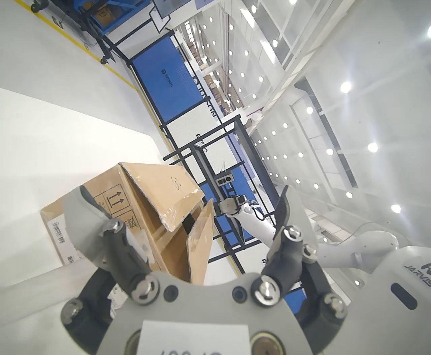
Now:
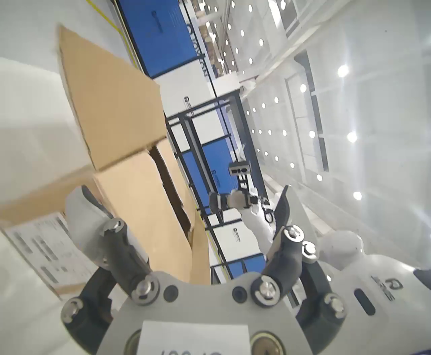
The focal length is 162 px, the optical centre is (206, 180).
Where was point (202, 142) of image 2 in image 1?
[217, 173]
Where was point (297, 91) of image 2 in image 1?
[304, 114]
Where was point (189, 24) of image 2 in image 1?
[194, 76]
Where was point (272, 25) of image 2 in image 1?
[268, 62]
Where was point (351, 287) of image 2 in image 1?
[387, 283]
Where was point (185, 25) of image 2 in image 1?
[191, 77]
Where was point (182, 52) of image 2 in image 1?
[191, 99]
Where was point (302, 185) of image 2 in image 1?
[331, 205]
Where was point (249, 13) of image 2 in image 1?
[245, 57]
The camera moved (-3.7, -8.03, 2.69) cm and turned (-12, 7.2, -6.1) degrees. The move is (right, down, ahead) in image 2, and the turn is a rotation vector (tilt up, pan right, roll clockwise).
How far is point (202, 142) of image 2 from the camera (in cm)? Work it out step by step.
Match in image 1: (217, 173)
Lens distortion: small
With the camera's turn undone = (217, 173) rotated by (12, -7.2, 6.1) degrees = (199, 138)
Parallax in y = 138 - 142 = -4 px, too small to triangulate
Estimated depth ≈ 312.8 cm
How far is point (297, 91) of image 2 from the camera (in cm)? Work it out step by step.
Match in image 1: (304, 114)
Lens distortion: small
With the camera's turn undone = (304, 114) rotated by (12, -7.2, 6.1) degrees = (295, 88)
Parallax in y = 88 - 91 = -3 px, too small to triangulate
Estimated depth ≈ 460.0 cm
